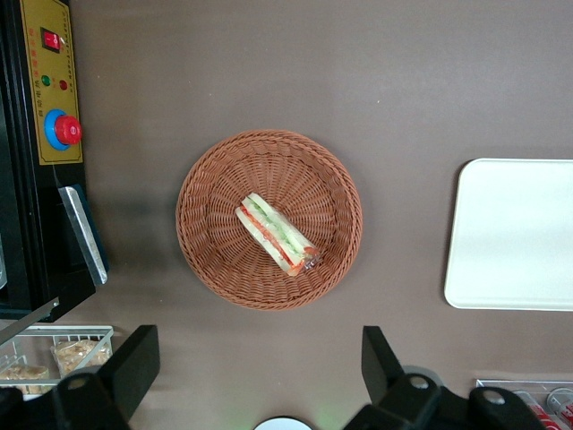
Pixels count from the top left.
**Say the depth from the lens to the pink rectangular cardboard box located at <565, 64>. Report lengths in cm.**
This photo doesn't show any pink rectangular cardboard box.

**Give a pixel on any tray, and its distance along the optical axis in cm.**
<510, 236>, 58.8 cm

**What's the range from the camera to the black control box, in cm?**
Looks like 45.9 cm.

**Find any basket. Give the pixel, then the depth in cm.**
<206, 259>, 58.6 cm

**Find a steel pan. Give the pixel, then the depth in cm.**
I can't find the steel pan in this picture.

